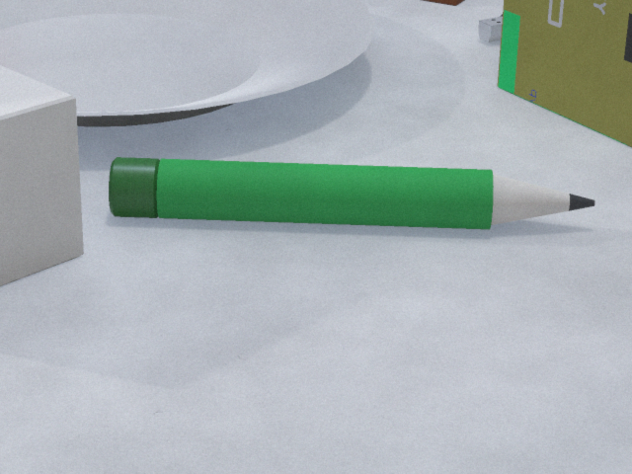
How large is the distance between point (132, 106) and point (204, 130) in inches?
1.13

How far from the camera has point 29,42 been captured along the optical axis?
1.920 feet

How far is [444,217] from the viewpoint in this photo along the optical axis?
1.449 ft

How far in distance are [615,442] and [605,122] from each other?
0.19 m

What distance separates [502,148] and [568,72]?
0.139ft

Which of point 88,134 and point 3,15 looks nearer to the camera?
point 88,134

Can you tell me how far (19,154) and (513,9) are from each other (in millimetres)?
216

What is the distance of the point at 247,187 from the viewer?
44.1cm

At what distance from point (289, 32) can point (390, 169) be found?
15.7cm

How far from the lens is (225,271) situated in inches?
16.62

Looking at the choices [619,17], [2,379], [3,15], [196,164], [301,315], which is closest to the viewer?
[2,379]

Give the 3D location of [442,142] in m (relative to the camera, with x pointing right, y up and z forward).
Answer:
(0.043, 0.032, 0.512)

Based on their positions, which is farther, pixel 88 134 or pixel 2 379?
pixel 88 134

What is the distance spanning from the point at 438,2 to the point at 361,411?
0.33 meters

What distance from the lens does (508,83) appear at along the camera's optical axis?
0.56m

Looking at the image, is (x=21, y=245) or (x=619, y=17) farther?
(x=619, y=17)

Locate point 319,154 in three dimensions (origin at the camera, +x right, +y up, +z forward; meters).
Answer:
(0.001, 0.027, 0.500)

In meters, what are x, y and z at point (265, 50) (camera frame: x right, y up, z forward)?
(-0.019, 0.071, 0.579)

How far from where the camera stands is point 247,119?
0.53 m

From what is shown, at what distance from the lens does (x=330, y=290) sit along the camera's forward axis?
1.354 ft

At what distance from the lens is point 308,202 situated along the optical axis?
1.447 feet

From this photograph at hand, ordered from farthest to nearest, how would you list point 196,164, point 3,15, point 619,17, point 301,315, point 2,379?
point 3,15 → point 619,17 → point 196,164 → point 301,315 → point 2,379

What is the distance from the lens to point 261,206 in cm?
44.2
